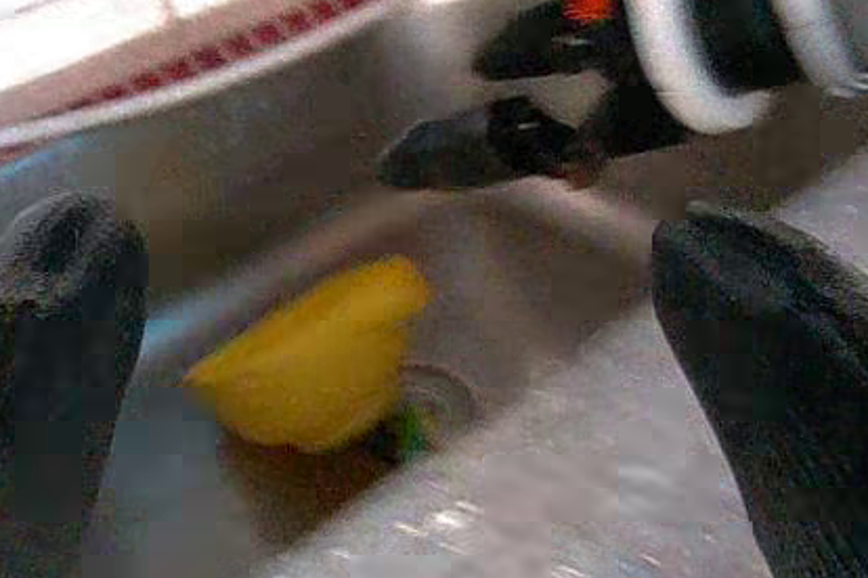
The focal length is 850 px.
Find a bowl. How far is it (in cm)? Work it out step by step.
Position in the image: (309, 359)
Edges: (287, 303), (371, 429)
Size in the image = sqrt((371 - 287)^2 + (429 - 303)^2) = 151 px
True size ≈ 7.4 cm
Distance from the camera = focal length * true size / size in the image = 850 * 7.4 / 151 = 41.7 cm
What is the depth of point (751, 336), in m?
0.084
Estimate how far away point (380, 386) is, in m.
0.412
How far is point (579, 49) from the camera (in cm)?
26.0
